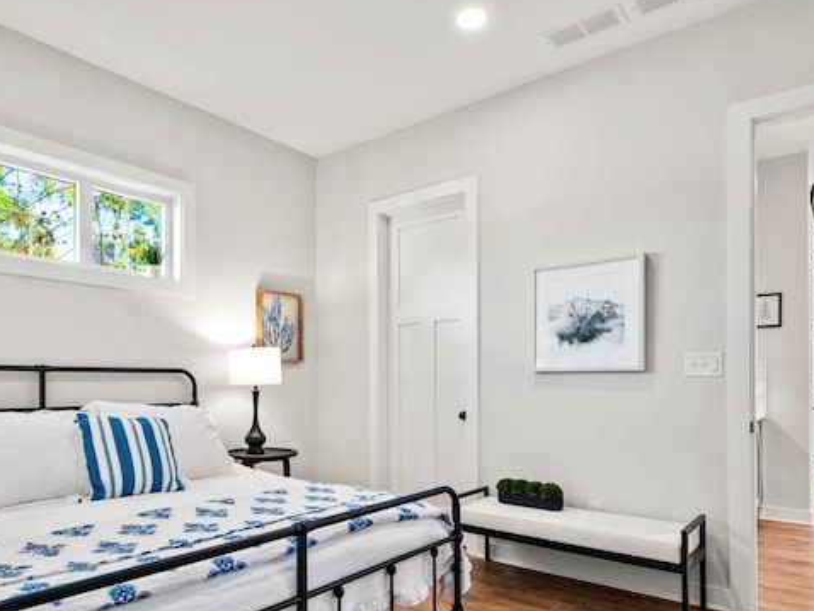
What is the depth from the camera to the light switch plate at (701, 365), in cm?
305.9
